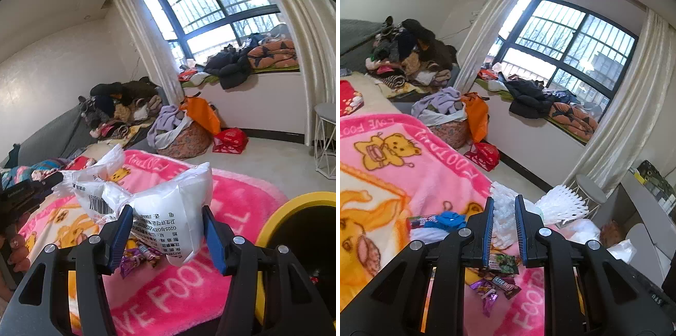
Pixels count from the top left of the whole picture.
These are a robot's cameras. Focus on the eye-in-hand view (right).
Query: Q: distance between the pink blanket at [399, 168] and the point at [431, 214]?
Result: Close to 17 cm.
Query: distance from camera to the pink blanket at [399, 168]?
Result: It's 35 cm away.
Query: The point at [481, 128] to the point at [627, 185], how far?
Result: Roughly 149 cm.
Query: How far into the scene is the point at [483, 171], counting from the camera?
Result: That's 148 cm.
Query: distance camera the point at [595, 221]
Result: I'd say 147 cm.
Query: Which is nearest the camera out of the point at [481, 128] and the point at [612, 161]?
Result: The point at [612, 161] is the nearer one.
